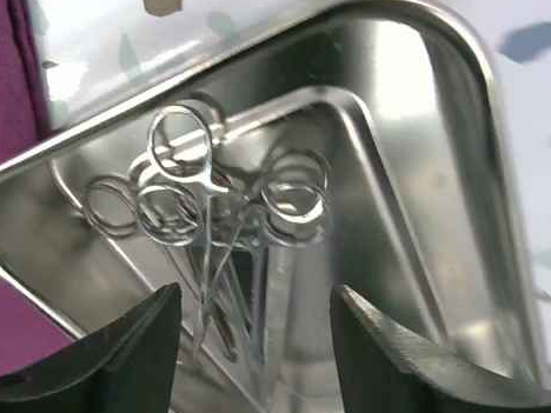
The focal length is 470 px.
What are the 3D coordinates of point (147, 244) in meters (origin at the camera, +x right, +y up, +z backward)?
(-0.055, -0.016, -0.195)

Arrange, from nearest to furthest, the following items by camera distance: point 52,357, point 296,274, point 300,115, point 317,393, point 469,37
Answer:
1. point 52,357
2. point 469,37
3. point 300,115
4. point 296,274
5. point 317,393

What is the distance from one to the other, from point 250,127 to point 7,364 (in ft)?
0.730

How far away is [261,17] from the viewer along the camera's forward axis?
0.457 feet

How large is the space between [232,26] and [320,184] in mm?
61

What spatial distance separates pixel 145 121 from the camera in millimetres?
161

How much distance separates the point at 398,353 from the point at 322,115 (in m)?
0.089

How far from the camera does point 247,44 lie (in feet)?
0.459

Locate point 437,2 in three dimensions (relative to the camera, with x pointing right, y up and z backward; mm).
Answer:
(45, 56, -133)

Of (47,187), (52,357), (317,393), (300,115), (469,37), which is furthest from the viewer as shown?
(317,393)

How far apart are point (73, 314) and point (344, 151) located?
117 mm

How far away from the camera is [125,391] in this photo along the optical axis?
0.086 metres

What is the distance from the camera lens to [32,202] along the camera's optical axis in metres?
0.168

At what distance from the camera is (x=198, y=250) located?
0.639 ft

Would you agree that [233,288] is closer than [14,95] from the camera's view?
No

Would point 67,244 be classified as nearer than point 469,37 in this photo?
No

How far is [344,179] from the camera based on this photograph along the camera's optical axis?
0.169 m

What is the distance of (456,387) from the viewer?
6.7cm

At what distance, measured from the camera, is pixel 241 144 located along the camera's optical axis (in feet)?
0.538

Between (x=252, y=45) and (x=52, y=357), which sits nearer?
(x=52, y=357)

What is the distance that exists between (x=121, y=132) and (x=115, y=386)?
0.106 meters

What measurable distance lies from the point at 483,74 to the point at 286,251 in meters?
0.094

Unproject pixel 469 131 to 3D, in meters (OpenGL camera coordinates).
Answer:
(0.062, 0.024, -0.152)
